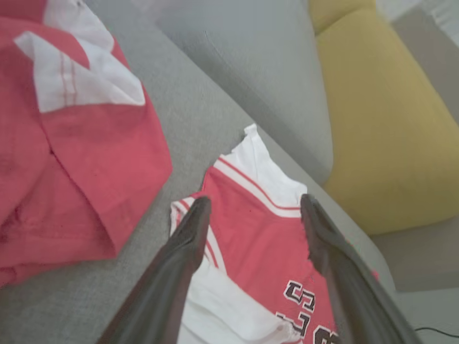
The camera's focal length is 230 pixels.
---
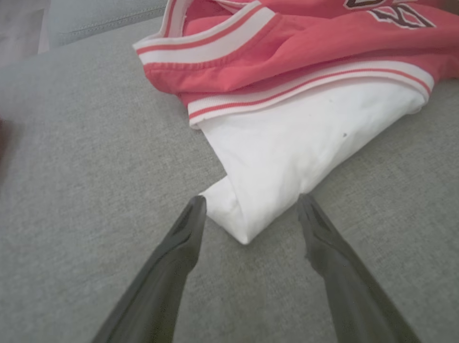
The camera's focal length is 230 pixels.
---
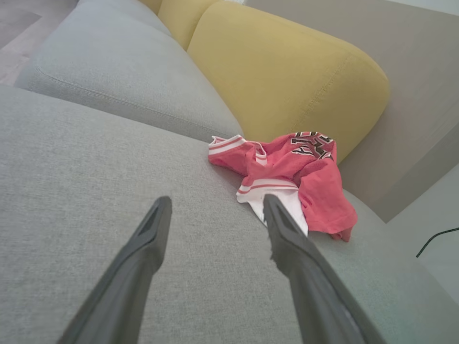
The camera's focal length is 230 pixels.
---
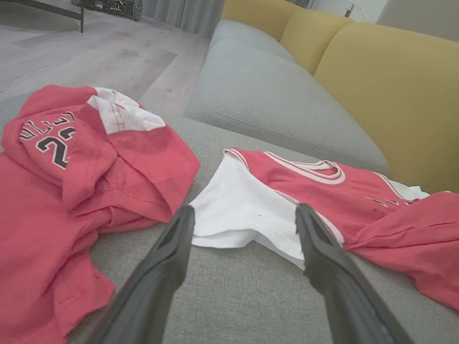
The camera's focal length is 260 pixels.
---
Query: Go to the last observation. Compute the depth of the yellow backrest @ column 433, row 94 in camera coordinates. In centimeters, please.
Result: 66.5
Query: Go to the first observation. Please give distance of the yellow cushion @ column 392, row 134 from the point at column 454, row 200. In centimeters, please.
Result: 25.5
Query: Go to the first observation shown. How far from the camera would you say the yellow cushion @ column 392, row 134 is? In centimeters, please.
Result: 66.0
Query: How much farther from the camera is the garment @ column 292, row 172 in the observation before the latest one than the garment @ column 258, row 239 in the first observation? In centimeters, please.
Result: 11.2
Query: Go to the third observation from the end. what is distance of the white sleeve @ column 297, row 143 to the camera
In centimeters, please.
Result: 12.2
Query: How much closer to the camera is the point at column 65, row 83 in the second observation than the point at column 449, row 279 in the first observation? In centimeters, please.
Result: 45.9
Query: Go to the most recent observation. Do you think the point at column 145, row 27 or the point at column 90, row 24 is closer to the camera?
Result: point at column 90, row 24
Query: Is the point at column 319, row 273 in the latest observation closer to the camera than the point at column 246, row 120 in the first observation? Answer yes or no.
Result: yes
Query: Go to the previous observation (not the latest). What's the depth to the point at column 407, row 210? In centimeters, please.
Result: 88.1
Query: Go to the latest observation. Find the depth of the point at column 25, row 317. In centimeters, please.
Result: 13.1
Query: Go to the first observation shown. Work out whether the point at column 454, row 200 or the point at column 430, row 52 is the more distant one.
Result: point at column 430, row 52
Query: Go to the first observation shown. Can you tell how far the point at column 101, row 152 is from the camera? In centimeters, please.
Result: 14.8
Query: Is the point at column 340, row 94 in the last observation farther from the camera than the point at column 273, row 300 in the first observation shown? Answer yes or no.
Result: yes
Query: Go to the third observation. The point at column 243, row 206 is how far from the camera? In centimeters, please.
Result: 30.1
